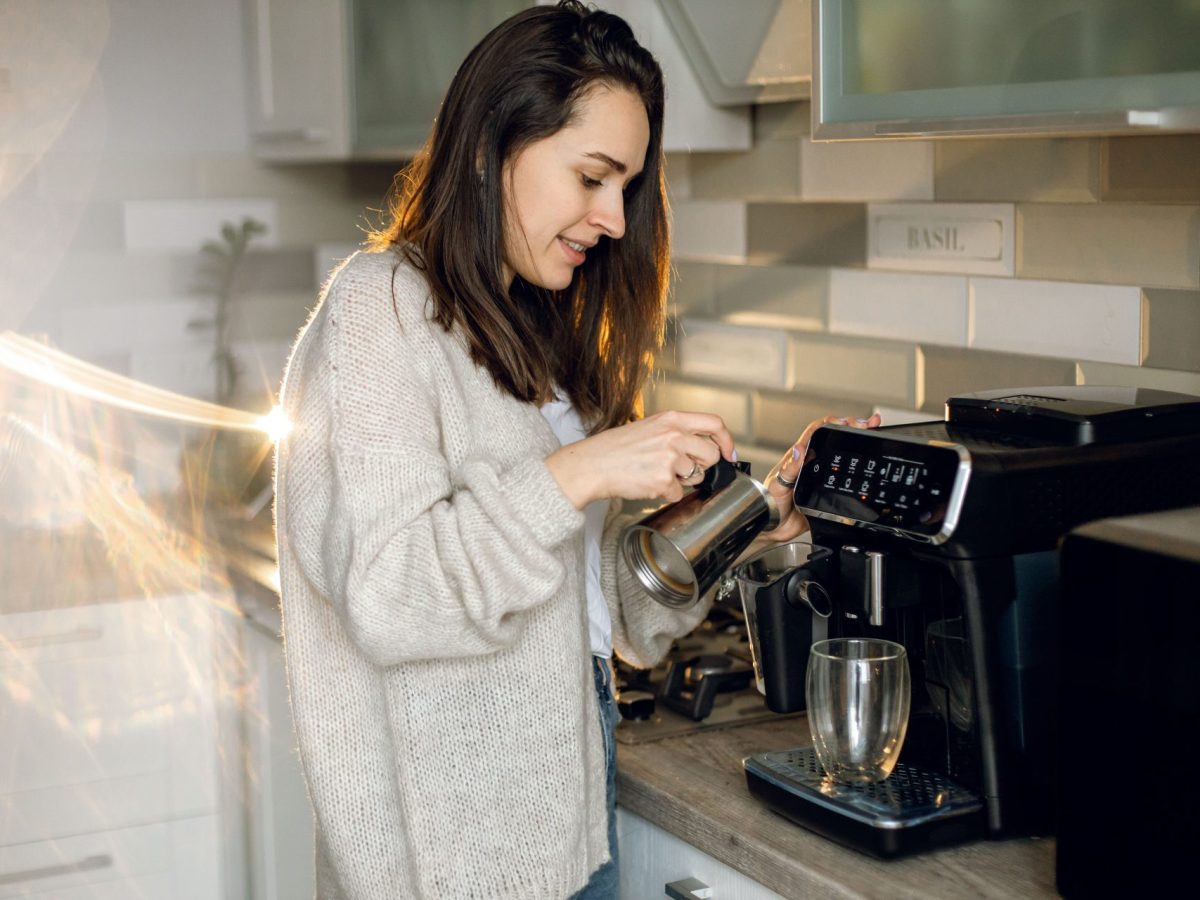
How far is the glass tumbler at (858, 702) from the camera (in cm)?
123.8
